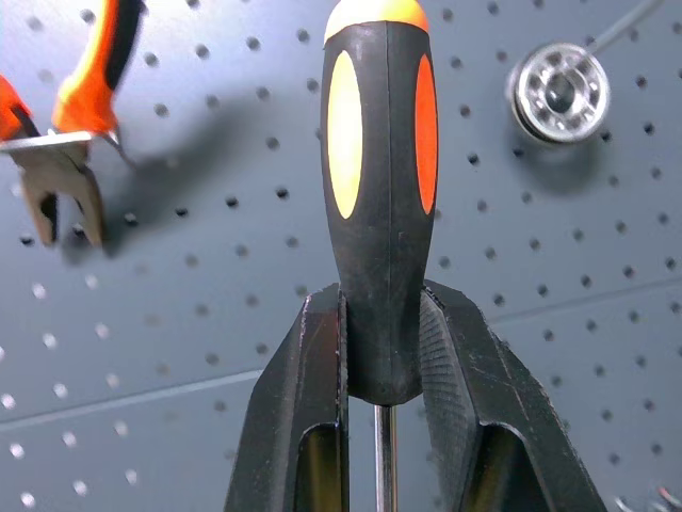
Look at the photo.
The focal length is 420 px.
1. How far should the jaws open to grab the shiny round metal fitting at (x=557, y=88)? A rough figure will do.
5 centimeters
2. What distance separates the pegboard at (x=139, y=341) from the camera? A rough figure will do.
21 centimeters
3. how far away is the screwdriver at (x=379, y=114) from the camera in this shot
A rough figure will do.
8 centimeters
